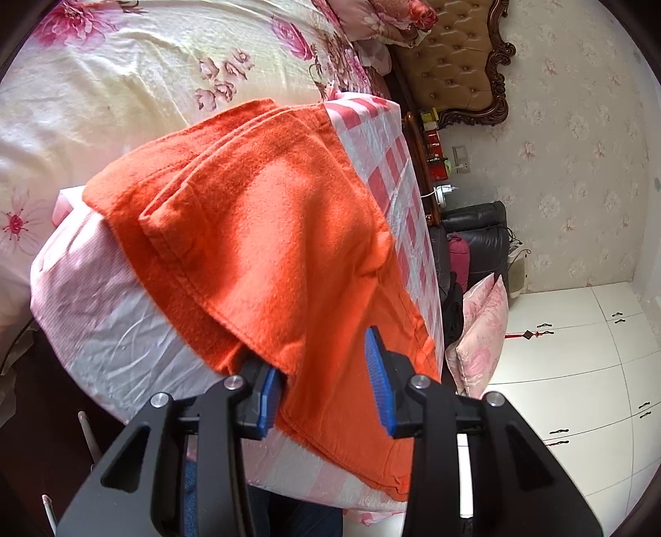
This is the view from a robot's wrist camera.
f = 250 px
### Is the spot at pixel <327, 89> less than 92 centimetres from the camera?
Yep.

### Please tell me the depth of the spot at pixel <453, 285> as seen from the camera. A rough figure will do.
107 centimetres.

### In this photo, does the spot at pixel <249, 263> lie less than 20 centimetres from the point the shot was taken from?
Yep.

